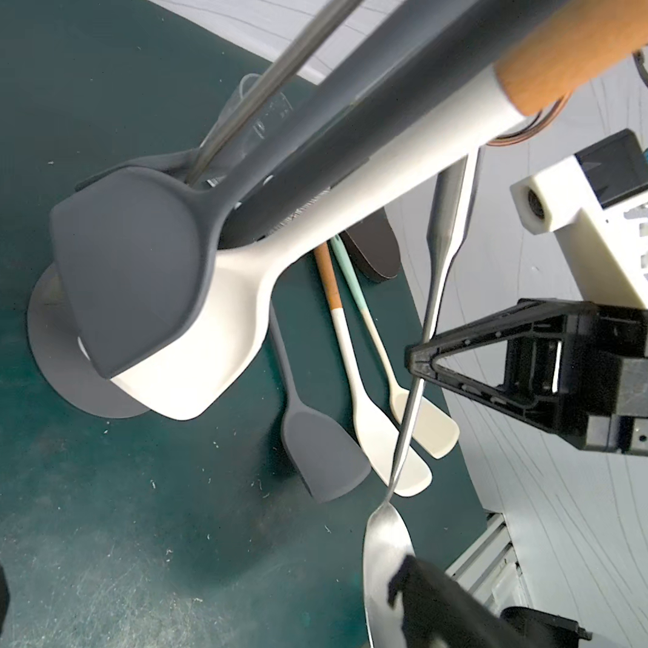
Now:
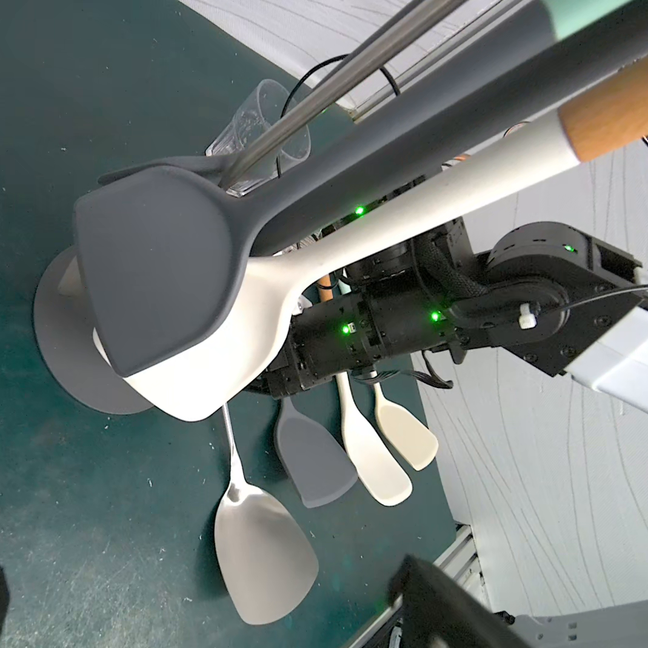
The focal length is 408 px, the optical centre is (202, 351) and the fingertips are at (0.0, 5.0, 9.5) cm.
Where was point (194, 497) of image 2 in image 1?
[200, 497]
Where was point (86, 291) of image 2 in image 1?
[66, 297]
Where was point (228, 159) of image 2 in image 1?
[192, 155]
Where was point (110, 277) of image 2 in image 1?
[86, 282]
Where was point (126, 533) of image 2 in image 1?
[131, 535]
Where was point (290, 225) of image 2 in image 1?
[255, 213]
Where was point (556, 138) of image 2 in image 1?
[494, 94]
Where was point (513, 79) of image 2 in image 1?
[449, 40]
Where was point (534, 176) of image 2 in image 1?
[479, 136]
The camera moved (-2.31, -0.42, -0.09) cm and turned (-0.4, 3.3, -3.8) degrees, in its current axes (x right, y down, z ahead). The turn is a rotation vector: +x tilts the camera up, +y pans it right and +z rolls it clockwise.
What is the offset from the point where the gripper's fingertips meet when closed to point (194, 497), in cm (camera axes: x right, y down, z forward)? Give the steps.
In image 1: (200, 497)
Lens distortion: small
Without the rotation = (200, 497) rotated by (0.4, -3.3, 3.8) degrees = (167, 493)
Parallax in x = 167 - 194 = -27 px
Pixels from centre = 167 - 202 = -35 px
Depth = (focal length * move right - pixels from centre * move ahead) / parallax = (408 * (-2.31) - (-35) * (-0.09)) / (-27) = (-942.48 - 3.15) / (-27) = -945.63 / (-27) = 35.0 cm
Right of the camera ~ -0.6 cm
Down from the camera ~ 11.7 cm
Offset = (right, down, depth) - fingertips = (-0.6, 11.7, 35.0) - (0.0, 5.0, 9.5) = (-0.6, 6.7, 25.5) cm
Between the fingers? no
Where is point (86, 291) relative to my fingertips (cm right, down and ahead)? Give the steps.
In image 1: (66, 297)
Lens distortion: small
Without the rotation = (66, 297) rotated by (0.4, -3.3, 3.8) degrees = (43, 283)
Parallax in x = 43 - 86 = -43 px
Pixels from centre = 43 - 202 = -159 px
Depth = (focal length * move right - pixels from centre * move ahead) / parallax = (408 * (-2.31) - (-159) * (-0.09)) / (-43) = (-942.48 - 14.31) / (-43) = -956.79 / (-43) = 22.3 cm
Right of the camera ~ -6.3 cm
Down from the camera ~ -3.1 cm
Offset = (right, down, depth) - fingertips = (-6.3, -3.1, 22.3) - (0.0, 5.0, 9.5) = (-6.3, -8.1, 12.8) cm
Between the fingers? no
